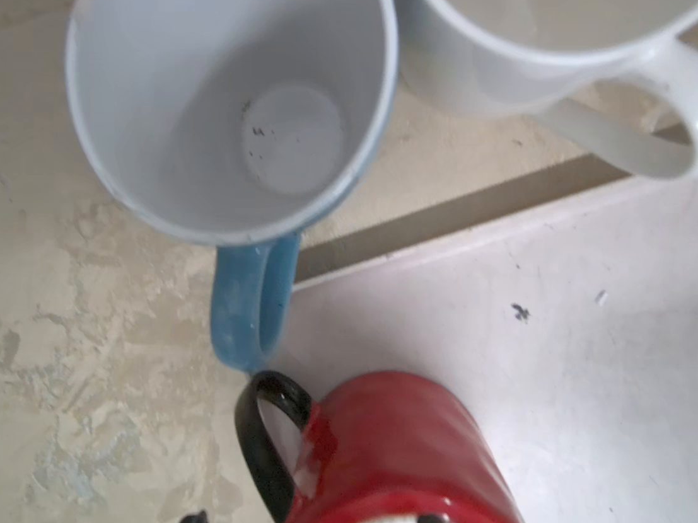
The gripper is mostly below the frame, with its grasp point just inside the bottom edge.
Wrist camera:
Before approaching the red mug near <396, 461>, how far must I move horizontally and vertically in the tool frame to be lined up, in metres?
Shift 0.026 metres right and 0.027 metres down.

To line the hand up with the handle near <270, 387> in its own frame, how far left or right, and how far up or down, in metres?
The gripper should go 0.021 metres left and 0.049 metres down.

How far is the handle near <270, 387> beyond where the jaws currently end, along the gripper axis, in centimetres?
About 8.5 centimetres, forward only.

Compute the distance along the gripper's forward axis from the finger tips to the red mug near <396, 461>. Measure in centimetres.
That'd be 3.0 centimetres.

